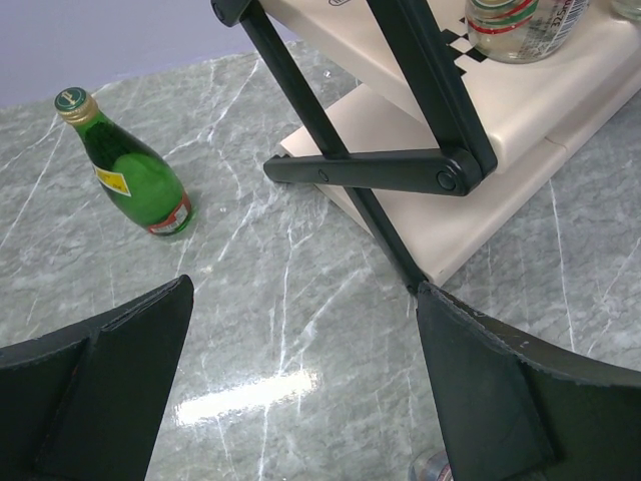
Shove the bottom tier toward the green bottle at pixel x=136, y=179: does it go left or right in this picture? left
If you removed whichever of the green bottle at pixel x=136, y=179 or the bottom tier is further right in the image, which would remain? the green bottle
